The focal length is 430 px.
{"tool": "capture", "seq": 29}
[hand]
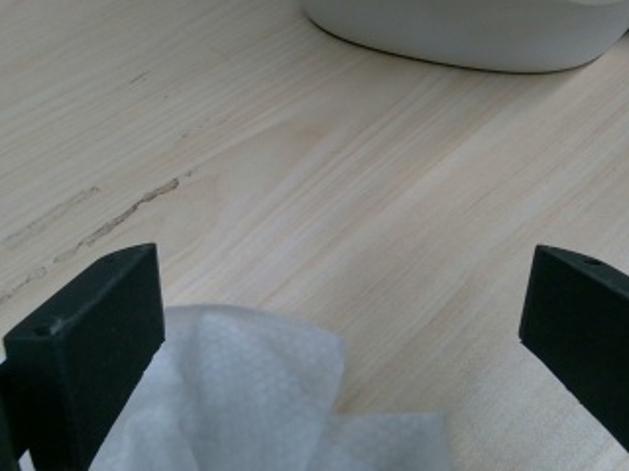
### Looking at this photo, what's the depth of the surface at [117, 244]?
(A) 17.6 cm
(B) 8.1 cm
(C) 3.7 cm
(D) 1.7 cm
A

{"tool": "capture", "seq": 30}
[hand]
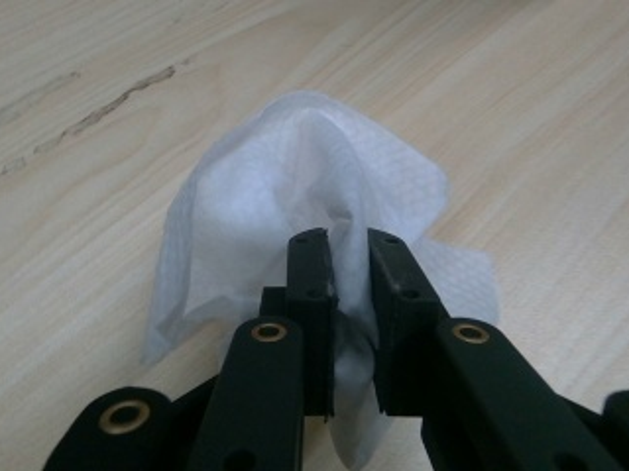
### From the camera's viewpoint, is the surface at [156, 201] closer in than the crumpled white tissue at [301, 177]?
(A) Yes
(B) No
B

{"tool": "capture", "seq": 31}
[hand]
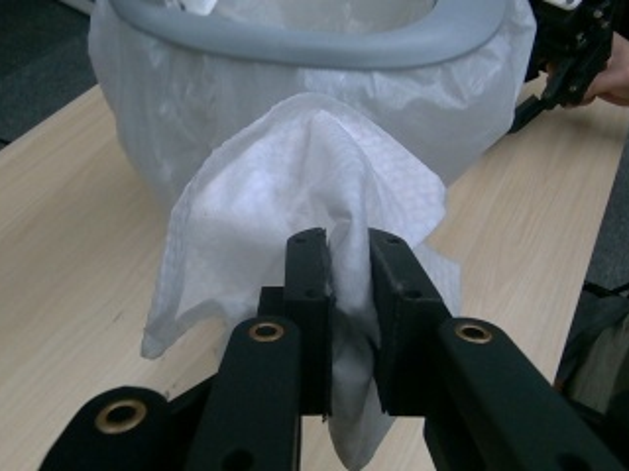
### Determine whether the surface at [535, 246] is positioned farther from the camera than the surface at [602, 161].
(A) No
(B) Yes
A

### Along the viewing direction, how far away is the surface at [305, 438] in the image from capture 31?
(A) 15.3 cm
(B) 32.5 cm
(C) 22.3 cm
B

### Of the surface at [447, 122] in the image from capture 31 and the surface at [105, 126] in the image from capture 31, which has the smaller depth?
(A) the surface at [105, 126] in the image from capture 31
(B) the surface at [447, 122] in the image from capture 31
B

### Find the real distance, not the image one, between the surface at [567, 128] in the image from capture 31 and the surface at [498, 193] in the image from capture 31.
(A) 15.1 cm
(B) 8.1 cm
A

